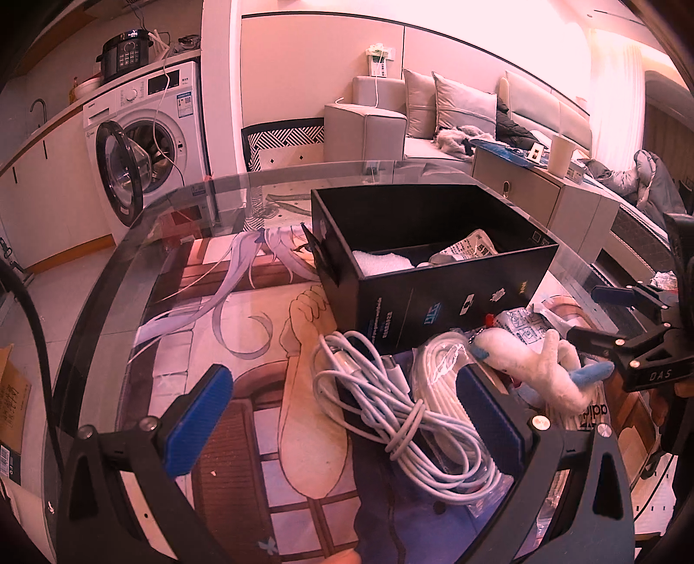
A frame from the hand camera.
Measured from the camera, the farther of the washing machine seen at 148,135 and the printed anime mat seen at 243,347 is the washing machine.
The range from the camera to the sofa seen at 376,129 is 35.3in.
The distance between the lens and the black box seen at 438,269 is 5.3in.
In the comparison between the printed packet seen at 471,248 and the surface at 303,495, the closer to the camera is the surface at 303,495.
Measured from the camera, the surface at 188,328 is 7.4in away.
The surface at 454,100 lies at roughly 44.4in from the camera.
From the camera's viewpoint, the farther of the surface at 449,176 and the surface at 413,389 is the surface at 449,176.
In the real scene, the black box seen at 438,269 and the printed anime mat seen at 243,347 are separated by 5.5in, point to point.
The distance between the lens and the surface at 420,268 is 5.1in.
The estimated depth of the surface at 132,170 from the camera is 24.6in.
